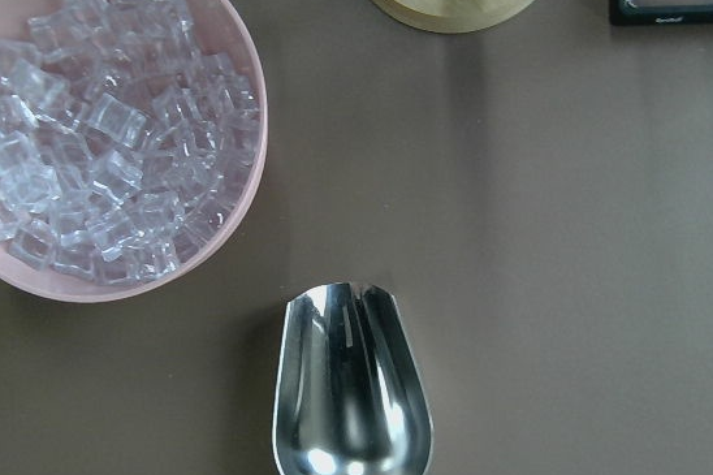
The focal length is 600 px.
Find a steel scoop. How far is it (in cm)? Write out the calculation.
Position in the image: (353, 428)
Edge pixels: (273, 450), (431, 450)
Apparent size = 431 − 273 = 158 px
True size ≈ 9.5 cm
Depth = focal length × true size ÷ apparent size = 600 × 9.5 ÷ 158 = 36.1 cm
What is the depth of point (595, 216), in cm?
38.9
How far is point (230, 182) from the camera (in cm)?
34.6
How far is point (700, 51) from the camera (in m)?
0.385
